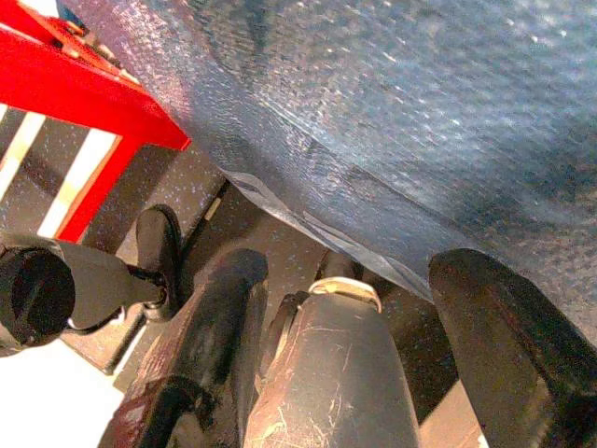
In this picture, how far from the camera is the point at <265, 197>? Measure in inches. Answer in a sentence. The camera is 11.4 in from the point at <265, 197>.
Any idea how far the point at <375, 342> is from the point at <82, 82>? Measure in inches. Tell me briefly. Straight line: 15.8 in.
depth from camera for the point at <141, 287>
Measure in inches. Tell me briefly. 21.3 in.
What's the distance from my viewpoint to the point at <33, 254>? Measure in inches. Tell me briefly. About 12.8 in from the camera.
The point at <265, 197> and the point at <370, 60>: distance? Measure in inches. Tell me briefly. Roughly 8.6 in in a straight line.
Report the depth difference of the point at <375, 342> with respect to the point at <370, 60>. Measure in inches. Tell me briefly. Estimated 4.5 in.
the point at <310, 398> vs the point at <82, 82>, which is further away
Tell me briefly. The point at <82, 82>, by depth.
